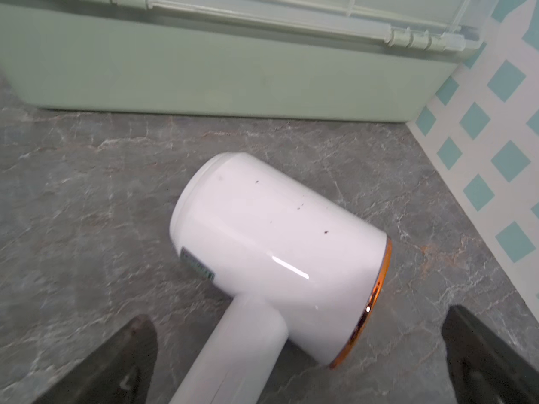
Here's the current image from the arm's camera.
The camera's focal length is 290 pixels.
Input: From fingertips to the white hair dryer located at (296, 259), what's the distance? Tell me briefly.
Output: Close to 49 millimetres.
